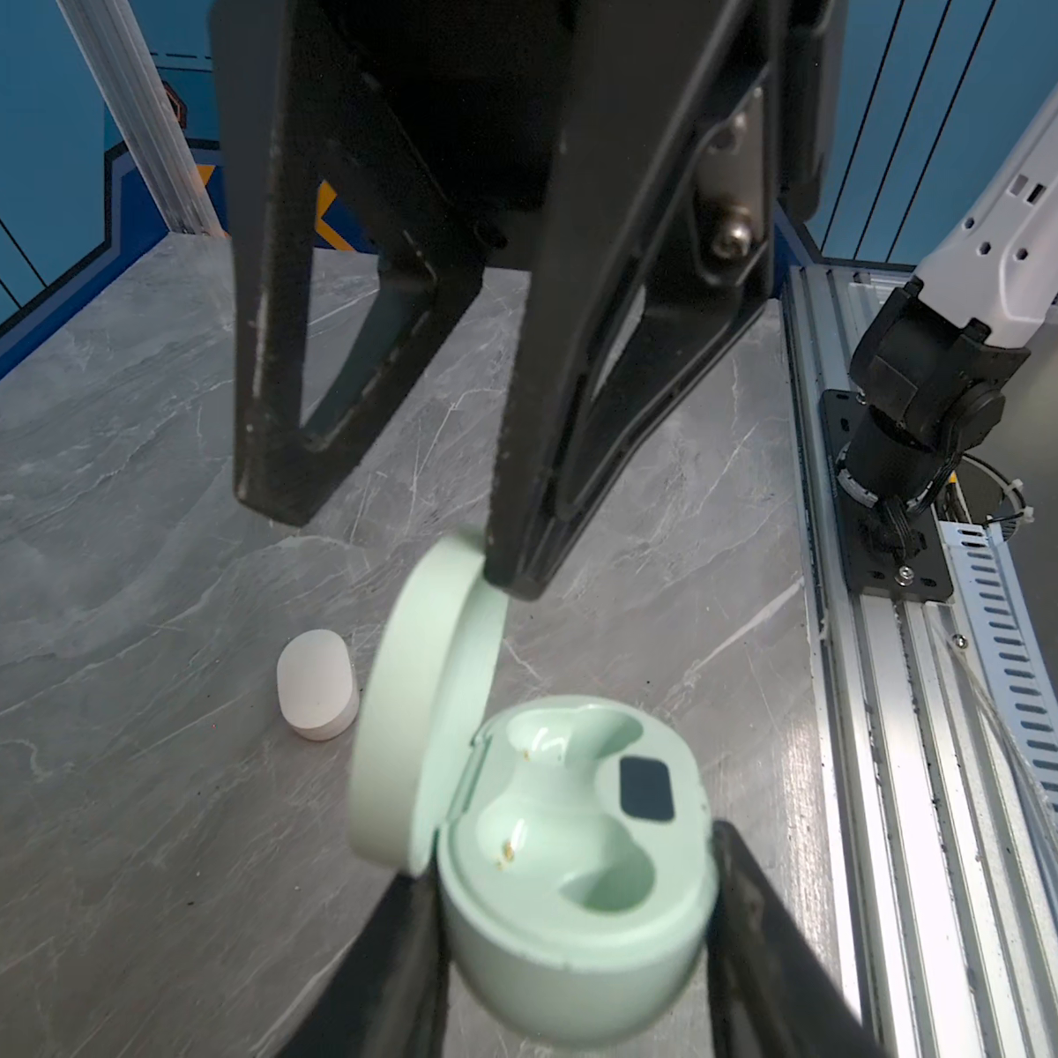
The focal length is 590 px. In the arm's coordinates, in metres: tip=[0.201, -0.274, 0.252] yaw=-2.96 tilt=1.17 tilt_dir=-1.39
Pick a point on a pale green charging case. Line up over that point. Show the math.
Pale green charging case: at (577, 883)
Going straight down, the gripper lands at: (572, 860)
Error right in the image ≈ 0.001 m
Error up in the image ≈ -0.006 m
Image right, in the arm's axes = (cos(yaw), sin(yaw)) = (cos(-2.96), sin(-2.96)) = (-0.984, -0.181)
Image up, in the arm's axes = (-sin(yaw), cos(yaw)) = (0.181, -0.984)
Move = error right * image right + error up * image up = 0.001 * (-0.984, -0.181) + (-0.006) * (0.181, -0.984) = (-0.002, 0.006) m
New position = tip + move = (0.201, -0.274) + (-0.002, 0.006) = (0.199, -0.268) m
Distance to move = sqrt((-0.002)^2 + 0.006^2) = 0.006 m
Lined up before the move (within 0.02 m)? 0.006 < 0.02, so yes
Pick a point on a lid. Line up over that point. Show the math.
Lid: at (436, 655)
Going straight down, the gripper lands at: (572, 860)
Error right in the image ≈ -0.017 m
Error up in the image ≈ 0.014 m
Image right, in the arm's axes = (cos(yaw), sin(yaw)) = (cos(-2.96), sin(-2.96)) = (-0.984, -0.181)
Image up, in the arm's axes = (-sin(yaw), cos(yaw)) = (0.181, -0.984)
Move = error right * image right + error up * image up = -0.017 * (-0.984, -0.181) + 0.014 * (0.181, -0.984) = (0.019, -0.011) m
New position = tip + move = (0.201, -0.274) + (0.019, -0.011) = (0.220, -0.285) m
Distance to move = sqrt(0.019^2 + (-0.011)^2) = 0.022 m
Lined up before the move (within 0.02 m)? 0.022 >= 0.02, so no
